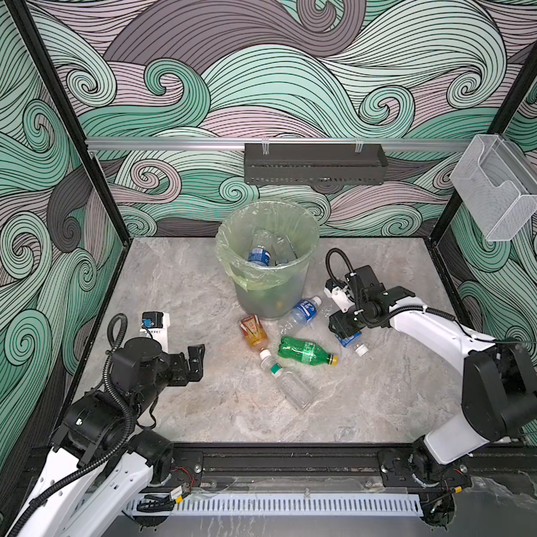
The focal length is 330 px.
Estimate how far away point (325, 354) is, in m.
0.893
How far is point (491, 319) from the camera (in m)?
0.977
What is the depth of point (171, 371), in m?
0.603
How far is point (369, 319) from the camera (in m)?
0.671
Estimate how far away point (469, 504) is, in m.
0.715
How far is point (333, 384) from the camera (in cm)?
88.2
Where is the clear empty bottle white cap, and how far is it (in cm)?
(291, 386), 88.3 cm
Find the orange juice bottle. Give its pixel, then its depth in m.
(256, 335), 0.913 m
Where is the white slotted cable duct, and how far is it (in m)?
(405, 504), 0.710 m
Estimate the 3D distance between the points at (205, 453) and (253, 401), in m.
0.164
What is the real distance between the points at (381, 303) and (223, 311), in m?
0.539
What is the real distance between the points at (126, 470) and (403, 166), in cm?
107.5
